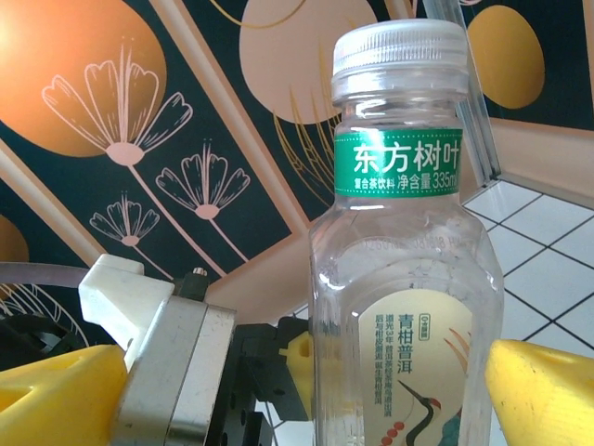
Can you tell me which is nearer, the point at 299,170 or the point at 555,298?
the point at 555,298

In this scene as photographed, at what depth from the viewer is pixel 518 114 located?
65.8cm

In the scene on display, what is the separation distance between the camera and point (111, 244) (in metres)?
0.66

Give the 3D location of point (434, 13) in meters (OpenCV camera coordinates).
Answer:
(0.249, -0.384, 0.654)

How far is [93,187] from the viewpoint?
617mm

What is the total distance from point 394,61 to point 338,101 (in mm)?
20

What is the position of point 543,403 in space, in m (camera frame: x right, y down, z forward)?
(0.049, 0.035, 0.072)

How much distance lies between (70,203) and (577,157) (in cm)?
84.6

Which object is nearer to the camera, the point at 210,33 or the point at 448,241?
the point at 448,241

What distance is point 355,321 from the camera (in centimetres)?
10.2

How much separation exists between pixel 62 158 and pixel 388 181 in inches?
25.12

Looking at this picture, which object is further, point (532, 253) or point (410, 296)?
point (532, 253)

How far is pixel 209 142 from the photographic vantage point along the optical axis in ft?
2.12

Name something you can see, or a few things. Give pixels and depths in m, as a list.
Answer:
- bottle [408,279]: 0.102 m

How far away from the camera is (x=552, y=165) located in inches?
25.57

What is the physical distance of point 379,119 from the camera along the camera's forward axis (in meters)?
0.11

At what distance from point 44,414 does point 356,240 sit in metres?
0.08

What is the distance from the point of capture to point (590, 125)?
0.54 metres
